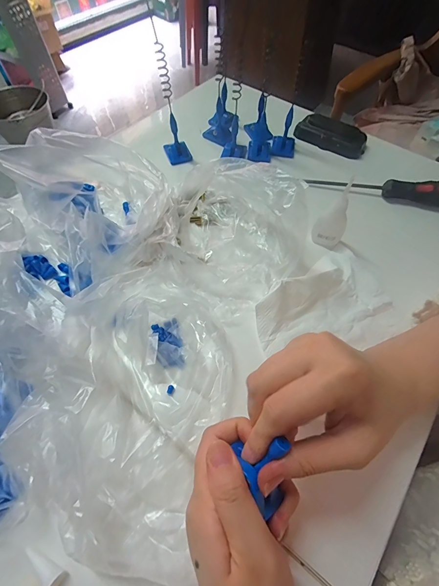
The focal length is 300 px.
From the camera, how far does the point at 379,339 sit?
0.309m

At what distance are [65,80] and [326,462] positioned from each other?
273.7 cm

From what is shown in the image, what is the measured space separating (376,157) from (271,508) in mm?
485

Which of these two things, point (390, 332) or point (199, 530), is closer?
point (199, 530)

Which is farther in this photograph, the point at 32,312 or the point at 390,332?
the point at 390,332

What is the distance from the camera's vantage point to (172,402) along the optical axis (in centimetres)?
27.5

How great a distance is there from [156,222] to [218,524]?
0.286 m

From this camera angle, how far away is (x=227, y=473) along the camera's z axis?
6.93 inches

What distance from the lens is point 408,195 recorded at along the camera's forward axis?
15.85 inches

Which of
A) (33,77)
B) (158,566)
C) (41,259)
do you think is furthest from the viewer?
(33,77)

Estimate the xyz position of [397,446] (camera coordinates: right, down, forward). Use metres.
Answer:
(0.142, 0.123, 0.242)

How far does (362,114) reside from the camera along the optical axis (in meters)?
0.967

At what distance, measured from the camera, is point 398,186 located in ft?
1.322

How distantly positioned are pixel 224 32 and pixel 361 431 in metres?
2.448

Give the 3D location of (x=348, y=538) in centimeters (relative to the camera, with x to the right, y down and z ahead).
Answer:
(9.7, 18.5, 22.9)

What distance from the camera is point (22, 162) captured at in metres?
0.332

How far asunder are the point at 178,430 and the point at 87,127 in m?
2.011

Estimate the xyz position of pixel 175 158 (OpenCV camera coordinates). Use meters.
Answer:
(-0.065, -0.199, 0.449)

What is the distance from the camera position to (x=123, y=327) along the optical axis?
28.5cm

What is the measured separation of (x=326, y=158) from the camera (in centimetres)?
46.7

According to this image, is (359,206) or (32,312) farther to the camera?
(359,206)

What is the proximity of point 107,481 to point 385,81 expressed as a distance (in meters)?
1.163

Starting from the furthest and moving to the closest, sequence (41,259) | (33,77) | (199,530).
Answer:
(33,77) > (41,259) > (199,530)
